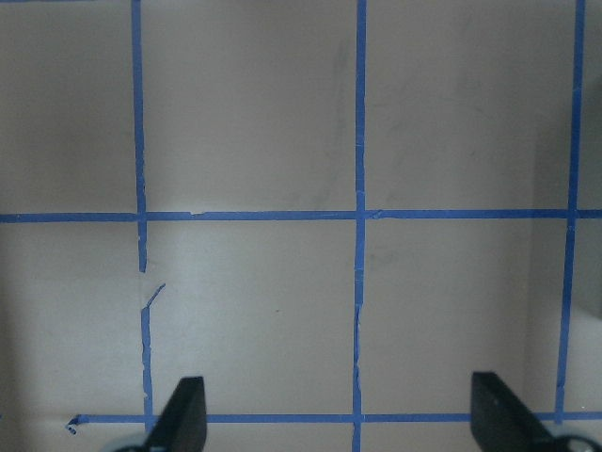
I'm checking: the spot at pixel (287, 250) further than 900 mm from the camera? Nope.
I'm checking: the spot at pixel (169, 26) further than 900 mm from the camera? Nope.
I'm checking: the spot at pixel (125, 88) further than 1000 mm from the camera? Nope.
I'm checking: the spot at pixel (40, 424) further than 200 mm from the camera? Yep.
